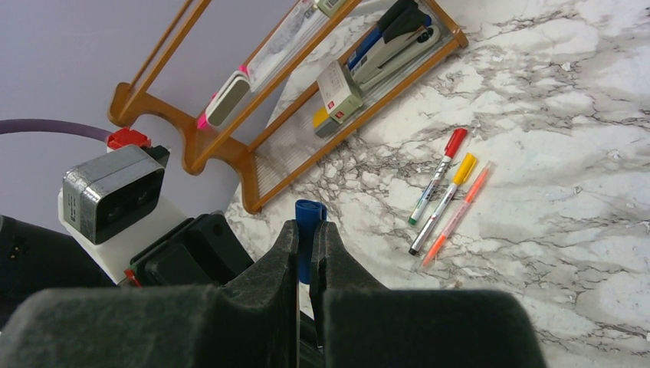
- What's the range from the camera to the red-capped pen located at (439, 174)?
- 43.0 cm
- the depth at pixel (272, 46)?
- 56.0 cm
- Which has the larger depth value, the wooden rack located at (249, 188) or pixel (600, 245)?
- the wooden rack located at (249, 188)
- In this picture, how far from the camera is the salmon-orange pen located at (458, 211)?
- 39.7 cm
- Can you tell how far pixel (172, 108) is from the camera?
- 65.8 cm
